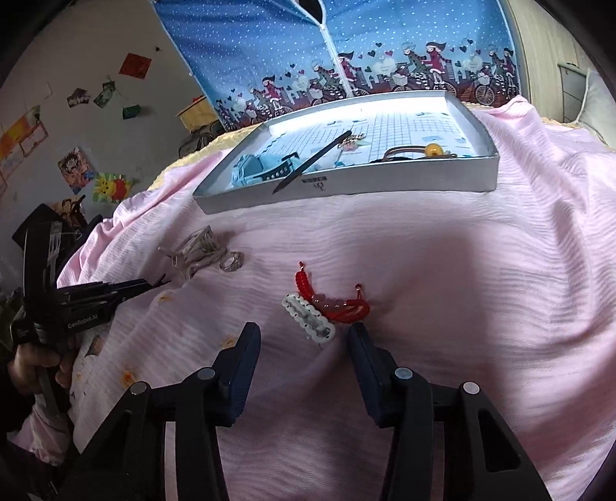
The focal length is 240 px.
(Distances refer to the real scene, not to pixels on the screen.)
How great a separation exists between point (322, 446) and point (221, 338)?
8.3cm

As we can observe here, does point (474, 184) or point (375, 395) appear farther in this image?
point (474, 184)

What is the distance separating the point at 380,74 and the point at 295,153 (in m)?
0.794

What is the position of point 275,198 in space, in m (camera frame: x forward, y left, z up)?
(0.236, 0.030, 0.072)

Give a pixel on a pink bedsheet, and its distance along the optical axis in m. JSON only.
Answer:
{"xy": [481, 269], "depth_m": 0.105}

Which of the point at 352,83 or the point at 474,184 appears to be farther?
the point at 352,83

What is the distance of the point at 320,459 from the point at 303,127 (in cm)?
44.4

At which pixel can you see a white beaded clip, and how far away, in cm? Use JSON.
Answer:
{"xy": [310, 317], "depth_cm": 12.8}

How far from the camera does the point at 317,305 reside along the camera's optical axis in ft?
0.438

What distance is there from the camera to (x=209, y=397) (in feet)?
0.202

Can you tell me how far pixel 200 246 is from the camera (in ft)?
0.699

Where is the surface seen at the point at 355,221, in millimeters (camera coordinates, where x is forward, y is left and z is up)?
(176, -39, 36)

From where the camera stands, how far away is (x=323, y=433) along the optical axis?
0.083 meters

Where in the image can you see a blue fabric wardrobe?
(346,50)

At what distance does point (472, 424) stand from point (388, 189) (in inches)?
7.17

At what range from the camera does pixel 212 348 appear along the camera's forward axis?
0.122 m

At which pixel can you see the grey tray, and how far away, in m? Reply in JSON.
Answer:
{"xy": [346, 189], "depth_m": 0.200}

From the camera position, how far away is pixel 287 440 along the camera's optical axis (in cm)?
8.3

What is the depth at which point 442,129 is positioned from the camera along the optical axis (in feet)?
0.741

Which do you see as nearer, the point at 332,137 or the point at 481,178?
the point at 481,178

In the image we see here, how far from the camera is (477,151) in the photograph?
0.175 m
